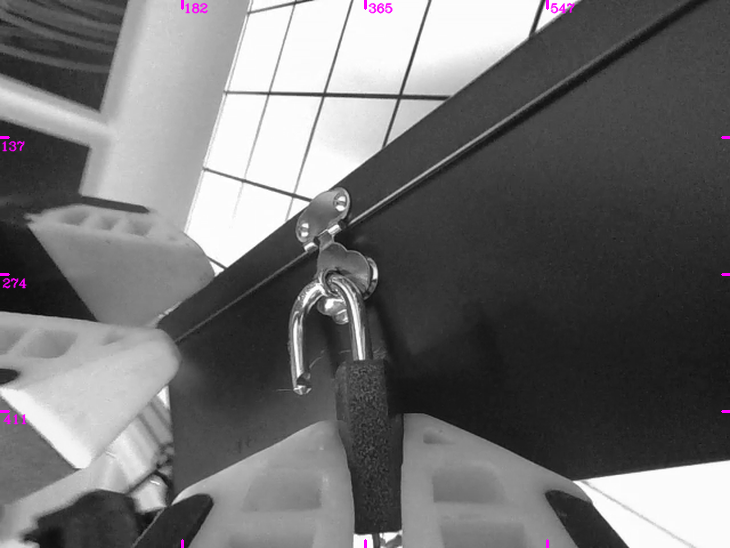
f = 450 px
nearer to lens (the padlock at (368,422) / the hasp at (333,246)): the padlock
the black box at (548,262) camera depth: 84 mm
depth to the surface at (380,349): 109 mm
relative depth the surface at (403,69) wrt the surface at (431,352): 265 mm
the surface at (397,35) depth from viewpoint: 373 mm
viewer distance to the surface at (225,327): 157 mm
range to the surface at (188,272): 168 mm
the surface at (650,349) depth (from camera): 73 mm
